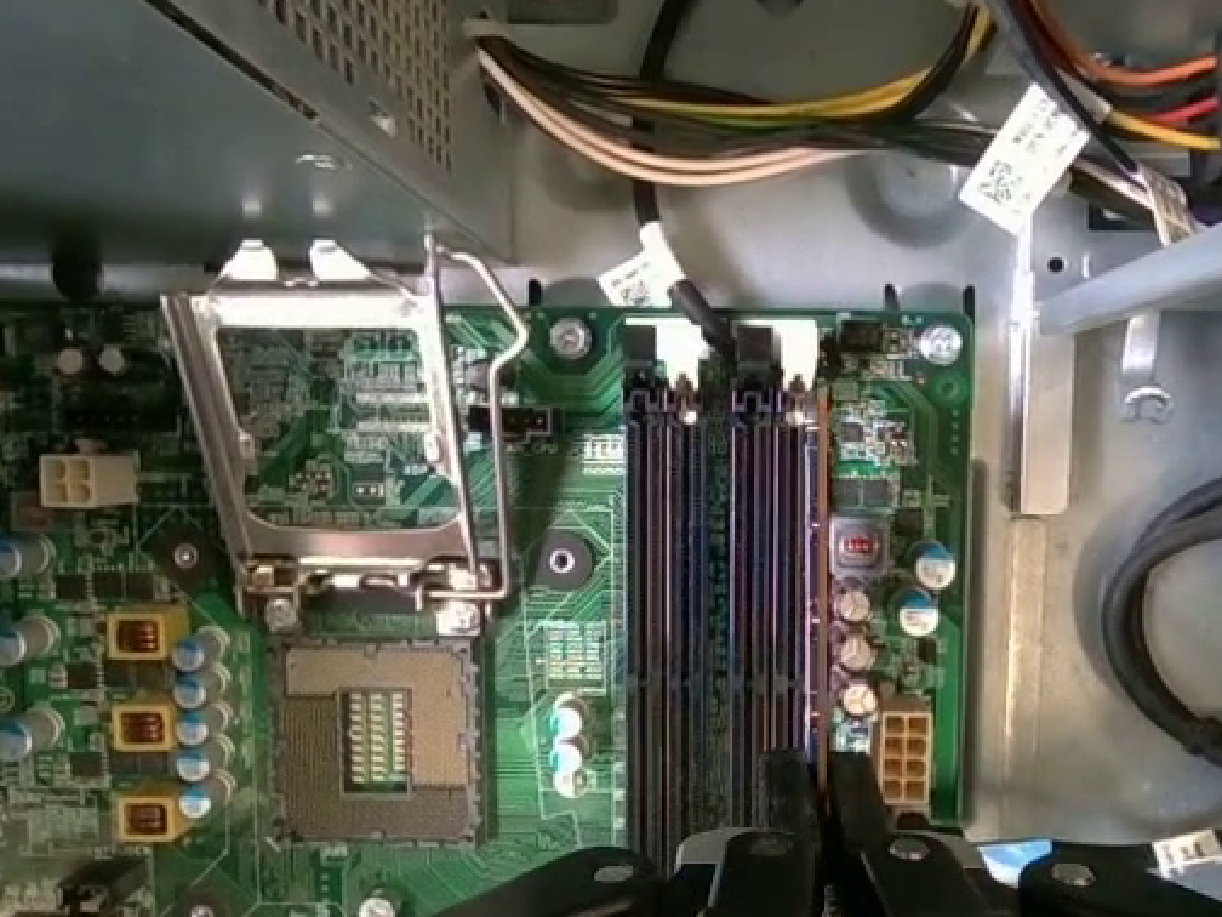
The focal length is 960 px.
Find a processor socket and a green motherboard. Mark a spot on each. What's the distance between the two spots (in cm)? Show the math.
Processor socket: at (374, 736), depth ≈ 19.2 cm
Green motherboard: at (583, 636), depth ≈ 19.2 cm
Gap in the image plane ≈ 4.7 cm
Depth gap = 19.2 - 19.2 = 0.0 cm
Total distance = √(gap in the image plane² + depth gap²) = √(4.7² + 0.0²) = 4.7 cm
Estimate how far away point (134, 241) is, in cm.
17.0
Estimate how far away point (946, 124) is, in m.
0.182
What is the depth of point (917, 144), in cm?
18.2
